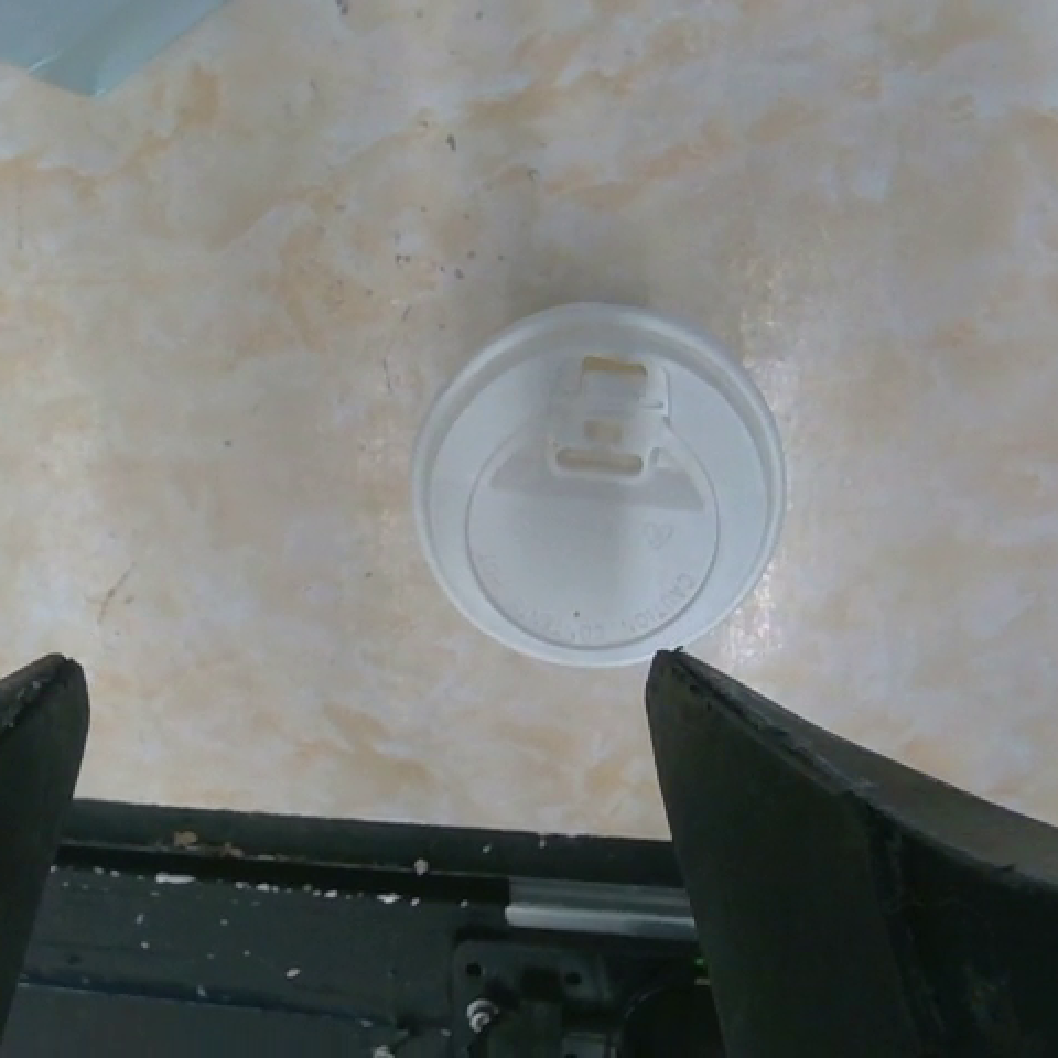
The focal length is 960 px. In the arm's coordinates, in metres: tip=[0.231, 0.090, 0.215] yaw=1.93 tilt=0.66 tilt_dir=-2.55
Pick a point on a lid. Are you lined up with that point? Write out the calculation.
Lid: pixel (600, 468)
Where the gripper would land if lowered vertically: (433, 539)
Gap right in the image ≈ 0.039 m
Gap up in the image ≈ 0.019 m
Image right, in the arm's axes = (cos(yaw), sin(yaw)) = (cos(1.93), sin(1.93)) = (-0.352, 0.936)
Image up, in the arm's axes = (-sin(yaw), cos(yaw)) = (-0.936, -0.352)
Move = gap right × image right + gap up × image up = 0.039 × (-0.352, 0.936) + 0.019 × (-0.936, -0.352) = (-0.032, 0.030) m
Target = tip + move = (0.231, 0.090) + (-0.032, 0.030) = (0.199, 0.120) m
Length of the move = √((-0.032)² + 0.030²) = 0.044 m
Lined up (within 0.02 m)? 0.044 ≥ 0.02, so no
